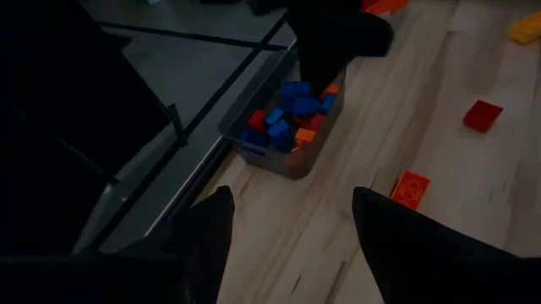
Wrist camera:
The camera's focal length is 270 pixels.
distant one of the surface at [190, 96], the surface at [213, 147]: The surface at [190, 96].
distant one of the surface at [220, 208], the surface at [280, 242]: The surface at [280, 242].
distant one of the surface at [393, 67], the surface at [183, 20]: The surface at [183, 20].
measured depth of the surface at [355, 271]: 32.0 centimeters.
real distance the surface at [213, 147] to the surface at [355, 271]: 29.1 centimeters.
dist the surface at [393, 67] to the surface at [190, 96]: 171.2 centimeters.
